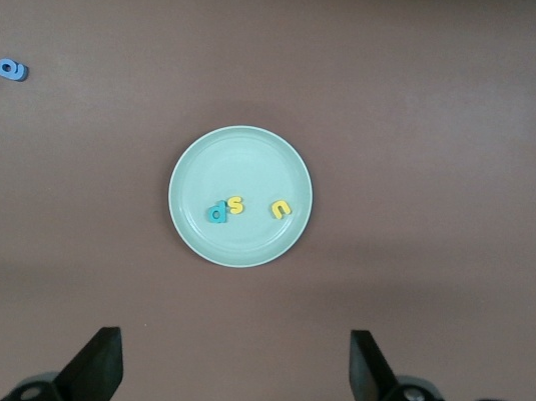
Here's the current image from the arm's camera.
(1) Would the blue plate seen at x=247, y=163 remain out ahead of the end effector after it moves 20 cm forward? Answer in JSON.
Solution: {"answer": true}
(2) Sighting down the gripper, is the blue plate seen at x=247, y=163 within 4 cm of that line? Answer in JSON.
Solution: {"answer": false}
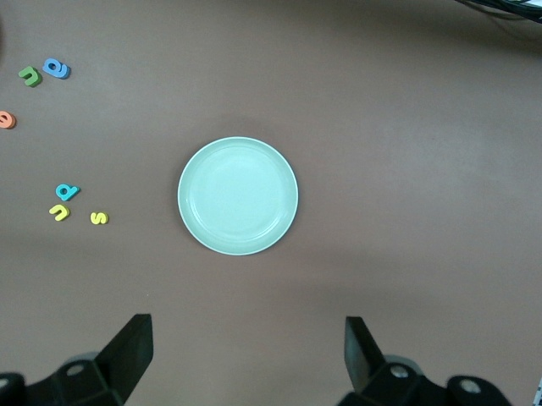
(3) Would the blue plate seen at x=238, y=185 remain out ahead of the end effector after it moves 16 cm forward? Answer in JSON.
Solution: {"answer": true}
